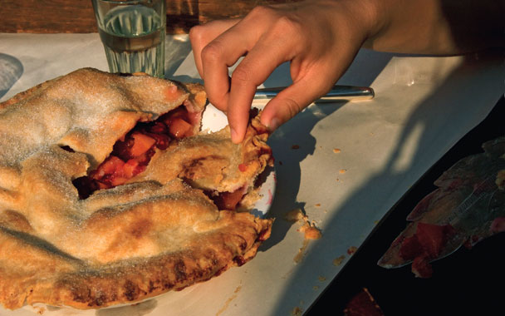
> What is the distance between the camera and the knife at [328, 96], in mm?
Approx. 715 mm.
